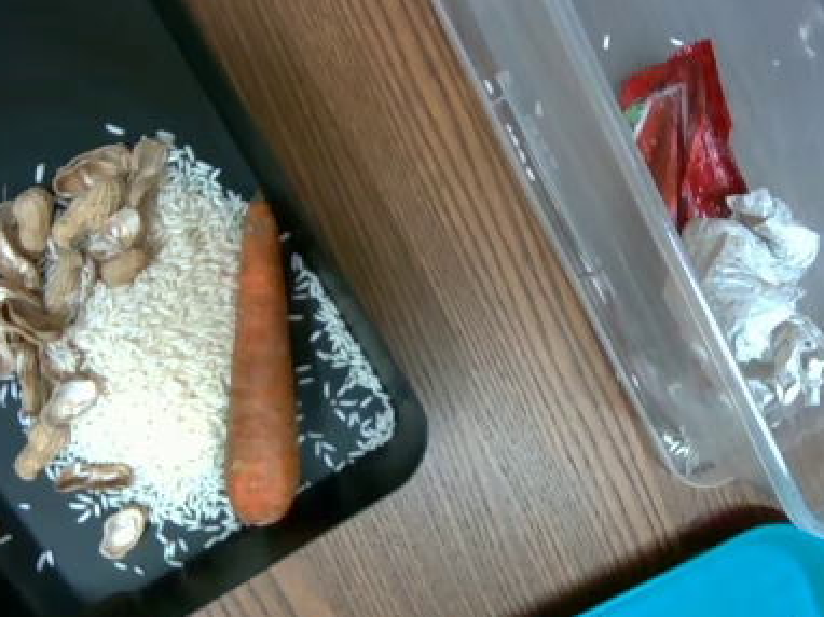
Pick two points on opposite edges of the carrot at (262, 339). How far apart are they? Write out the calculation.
Real span ≈ 12.5 cm
Endpoints: (262, 199), (262, 523)
Span in pixels = 523 - 199 = 324 px
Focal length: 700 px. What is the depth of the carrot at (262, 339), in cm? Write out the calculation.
Distance = focal length * real span / span in pixels = 700 * 12.5 / 324 = 27.0 cm
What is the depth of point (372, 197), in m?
0.293
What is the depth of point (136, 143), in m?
0.265
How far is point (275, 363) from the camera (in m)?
0.270
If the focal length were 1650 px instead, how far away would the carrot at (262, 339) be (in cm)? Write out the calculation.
Distance = focal length * real span / span in pixels = 1650 * 12.5 / 324 = 63.7 cm
